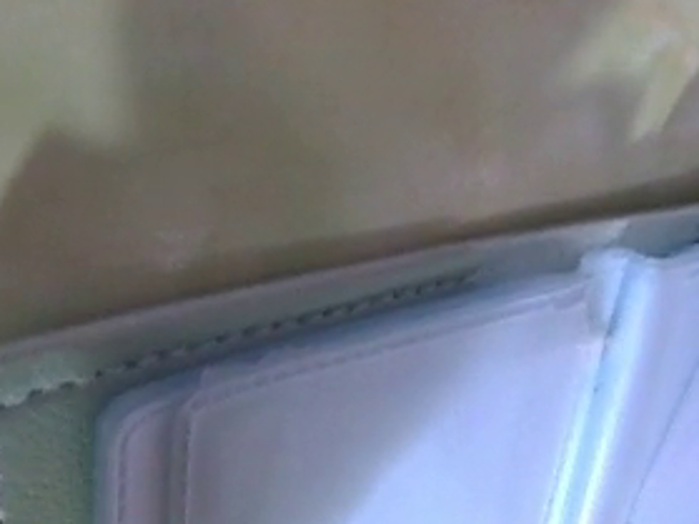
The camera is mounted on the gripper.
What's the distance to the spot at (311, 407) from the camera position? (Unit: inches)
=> 4 inches
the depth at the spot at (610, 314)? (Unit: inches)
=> 5 inches
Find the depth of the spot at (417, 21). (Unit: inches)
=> 4 inches
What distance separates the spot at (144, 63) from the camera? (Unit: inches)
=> 3 inches
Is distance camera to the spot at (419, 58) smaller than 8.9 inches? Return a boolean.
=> True
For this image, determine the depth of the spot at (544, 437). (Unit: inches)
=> 5 inches
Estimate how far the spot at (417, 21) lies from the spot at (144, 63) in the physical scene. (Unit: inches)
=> 1 inch
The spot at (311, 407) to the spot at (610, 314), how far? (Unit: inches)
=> 2 inches
